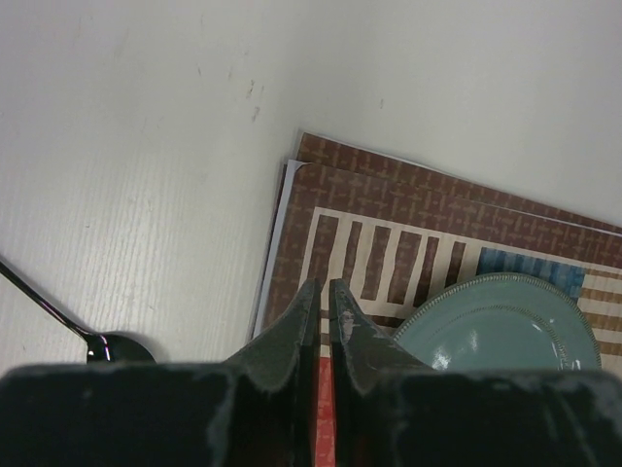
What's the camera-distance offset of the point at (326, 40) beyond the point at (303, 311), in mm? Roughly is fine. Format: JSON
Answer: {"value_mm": 175}
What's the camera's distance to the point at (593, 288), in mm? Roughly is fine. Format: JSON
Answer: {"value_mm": 355}
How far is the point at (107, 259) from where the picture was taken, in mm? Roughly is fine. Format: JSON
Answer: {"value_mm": 270}
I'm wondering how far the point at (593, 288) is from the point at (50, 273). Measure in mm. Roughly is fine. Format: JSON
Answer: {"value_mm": 419}
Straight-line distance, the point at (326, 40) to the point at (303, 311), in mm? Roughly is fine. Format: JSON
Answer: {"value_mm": 231}
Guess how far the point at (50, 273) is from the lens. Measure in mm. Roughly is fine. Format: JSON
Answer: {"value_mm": 263}
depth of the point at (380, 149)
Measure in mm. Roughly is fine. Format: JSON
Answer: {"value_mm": 302}
